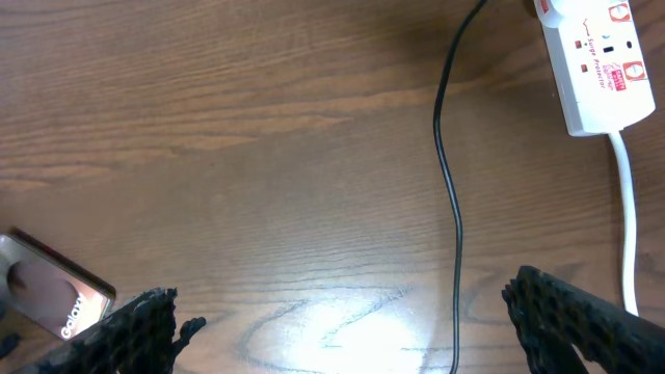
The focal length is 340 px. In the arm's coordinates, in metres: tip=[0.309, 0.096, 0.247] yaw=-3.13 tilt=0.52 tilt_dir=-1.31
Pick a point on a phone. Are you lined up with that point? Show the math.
Phone: at (52, 290)
Going straight down, the gripper lands at: (365, 238)
Offset right in the image: about -0.363 m
Offset up in the image: about -0.065 m
Image right, in the arm's axes = (cos(yaw), sin(yaw)) = (cos(-3.13), sin(-3.13)) = (-1.000, -0.012)
Image up, in the arm's axes = (-sin(yaw), cos(yaw)) = (0.012, -1.000)
Move = offset right * image right + offset up * image up = -0.363 * (-1.000, -0.012) + (-0.065) * (0.012, -1.000) = (0.362, 0.069) m
Goal = tip + move = (0.309, 0.096) + (0.362, 0.069) = (0.671, 0.165) m
Distance to move = sqrt(0.362^2 + 0.069^2) = 0.369 m
Lined up (within 0.02 m)? 0.369 >= 0.02, so no
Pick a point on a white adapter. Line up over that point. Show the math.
White adapter: at (606, 95)
Going straight down, the gripper lands at: (365, 238)
Offset right in the image: about 0.214 m
Offset up in the image: about 0.131 m
Image right, in the arm's axes = (cos(yaw), sin(yaw)) = (cos(-3.13), sin(-3.13)) = (-1.000, -0.012)
Image up, in the arm's axes = (-sin(yaw), cos(yaw)) = (0.012, -1.000)
Move = offset right * image right + offset up * image up = 0.214 * (-1.000, -0.012) + 0.131 * (0.012, -1.000) = (-0.212, -0.134) m
Goal = tip + move = (0.309, 0.096) + (-0.212, -0.134) = (0.097, -0.038) m
Distance to move = sqrt((-0.212)^2 + (-0.134)^2) = 0.251 m
Lined up already (within 0.02 m)? 0.251 >= 0.02, so no
